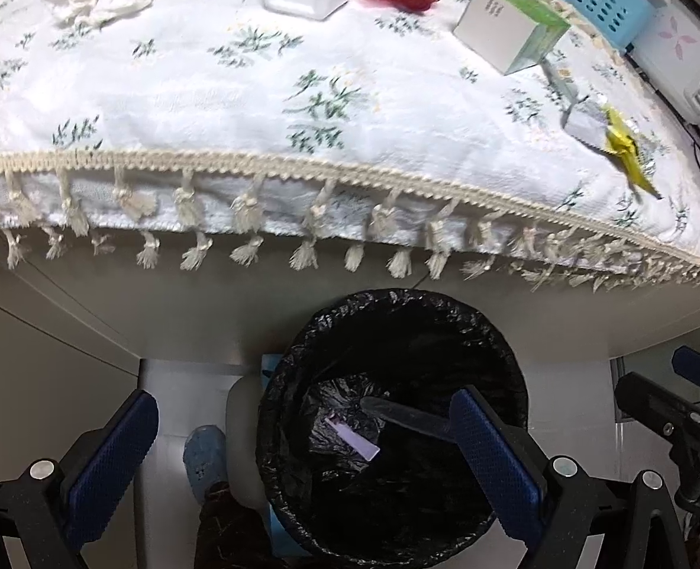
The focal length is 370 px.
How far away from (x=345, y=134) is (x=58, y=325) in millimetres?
468

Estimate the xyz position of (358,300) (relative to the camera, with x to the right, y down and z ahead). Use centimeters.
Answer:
(0.8, 1.5, 34.2)

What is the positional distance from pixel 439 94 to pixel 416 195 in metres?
0.06

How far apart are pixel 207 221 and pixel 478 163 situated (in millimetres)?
134

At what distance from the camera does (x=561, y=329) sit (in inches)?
21.03

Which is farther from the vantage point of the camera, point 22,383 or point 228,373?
point 228,373

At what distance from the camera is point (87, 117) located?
0.369 feet

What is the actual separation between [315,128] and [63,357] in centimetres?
49.0

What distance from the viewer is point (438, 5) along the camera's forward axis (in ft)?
0.73

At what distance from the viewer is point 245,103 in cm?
13.1

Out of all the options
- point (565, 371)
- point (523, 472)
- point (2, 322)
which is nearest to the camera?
point (523, 472)

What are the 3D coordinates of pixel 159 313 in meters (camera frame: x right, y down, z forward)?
(-0.239, 0.036, 0.414)

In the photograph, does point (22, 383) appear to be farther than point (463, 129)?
Yes

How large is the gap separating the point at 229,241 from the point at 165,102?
0.09 metres

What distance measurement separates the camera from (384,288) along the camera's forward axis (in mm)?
355

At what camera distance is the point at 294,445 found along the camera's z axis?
16.98 inches

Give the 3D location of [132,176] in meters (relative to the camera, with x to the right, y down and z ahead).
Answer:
(-0.093, -0.048, 0.134)

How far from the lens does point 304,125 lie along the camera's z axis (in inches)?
5.33

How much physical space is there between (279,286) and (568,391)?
4.028 ft

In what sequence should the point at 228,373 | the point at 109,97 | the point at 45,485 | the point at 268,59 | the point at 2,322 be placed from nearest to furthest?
the point at 45,485 → the point at 109,97 → the point at 268,59 → the point at 2,322 → the point at 228,373

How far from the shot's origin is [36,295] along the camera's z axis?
12.45 inches

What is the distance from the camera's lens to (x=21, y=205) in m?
0.12

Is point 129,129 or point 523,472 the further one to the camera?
point 129,129
